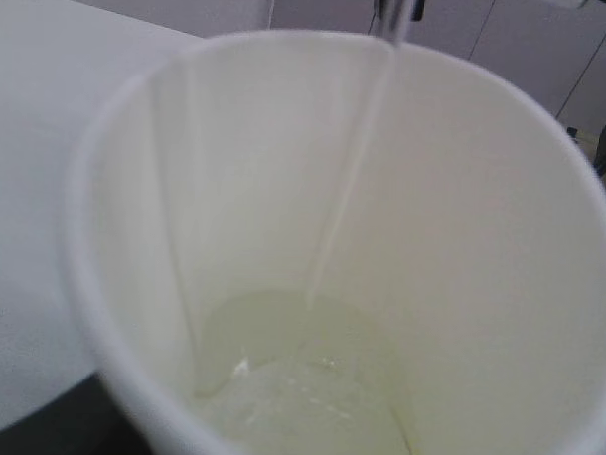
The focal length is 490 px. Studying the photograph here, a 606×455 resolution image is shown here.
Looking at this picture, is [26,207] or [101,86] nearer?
[26,207]

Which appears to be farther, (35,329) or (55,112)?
(55,112)

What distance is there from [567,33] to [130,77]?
1.783 metres

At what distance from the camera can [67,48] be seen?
435 millimetres

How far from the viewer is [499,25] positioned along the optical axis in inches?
67.35

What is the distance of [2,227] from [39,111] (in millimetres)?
127

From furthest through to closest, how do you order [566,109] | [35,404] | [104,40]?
[566,109] → [104,40] → [35,404]

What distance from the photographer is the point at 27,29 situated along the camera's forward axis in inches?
17.52

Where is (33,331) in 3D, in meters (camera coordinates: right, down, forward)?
(-0.120, 0.046, 0.220)

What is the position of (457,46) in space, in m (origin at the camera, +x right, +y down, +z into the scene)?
(0.560, -0.659, 1.772)

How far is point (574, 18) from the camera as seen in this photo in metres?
1.683

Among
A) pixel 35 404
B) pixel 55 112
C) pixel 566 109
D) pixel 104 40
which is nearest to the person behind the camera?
pixel 35 404

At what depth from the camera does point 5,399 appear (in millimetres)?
195

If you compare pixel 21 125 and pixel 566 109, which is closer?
pixel 21 125

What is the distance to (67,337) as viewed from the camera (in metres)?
0.221

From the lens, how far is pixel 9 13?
45.9cm

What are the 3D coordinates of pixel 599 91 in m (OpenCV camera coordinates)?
(1.116, -0.511, 1.852)

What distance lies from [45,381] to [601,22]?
2.024 m

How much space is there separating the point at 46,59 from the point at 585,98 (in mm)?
1986

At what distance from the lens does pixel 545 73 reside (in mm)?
1825

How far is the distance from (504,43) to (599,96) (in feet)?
1.481

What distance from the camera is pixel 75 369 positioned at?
0.210 metres

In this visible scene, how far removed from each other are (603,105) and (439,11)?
2.492ft
